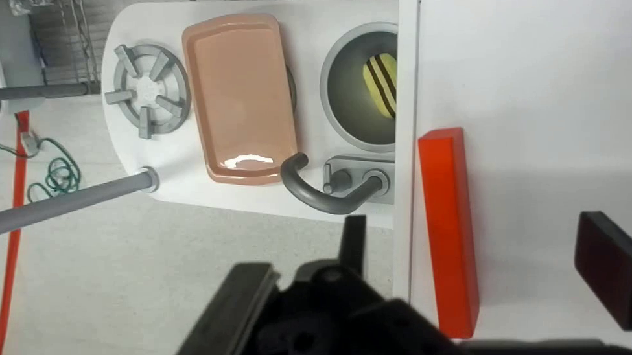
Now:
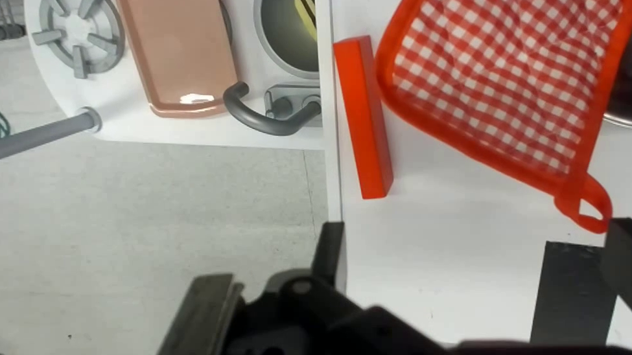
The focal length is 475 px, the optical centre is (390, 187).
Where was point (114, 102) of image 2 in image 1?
[174, 162]
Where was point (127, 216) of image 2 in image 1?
[177, 271]
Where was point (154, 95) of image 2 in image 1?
[212, 159]
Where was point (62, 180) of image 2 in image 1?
[121, 230]
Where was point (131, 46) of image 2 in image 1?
[196, 109]
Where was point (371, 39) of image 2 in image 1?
[463, 132]
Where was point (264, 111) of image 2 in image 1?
[321, 185]
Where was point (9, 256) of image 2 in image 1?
[62, 300]
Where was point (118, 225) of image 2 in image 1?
[167, 279]
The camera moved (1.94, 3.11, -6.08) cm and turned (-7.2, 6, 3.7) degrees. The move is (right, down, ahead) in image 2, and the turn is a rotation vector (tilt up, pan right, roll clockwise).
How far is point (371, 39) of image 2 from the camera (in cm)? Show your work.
In image 1: (463, 132)
Lens distortion: small
With the camera's turn undone = (463, 132) rotated by (7.2, -6, -3.7) degrees = (408, 68)
Parallax in x = 408 − 371 = 37 px
Pixels from centre = 408 − 390 = 18 px
Depth = (focal length × move right − pixels from centre × move ahead) / parallax = (475 × 1.94 − 18 × (-6.08)) / 37 = (921.5 − (-109.44)) / 37 = 1030.94 / 37 = 27.9 cm
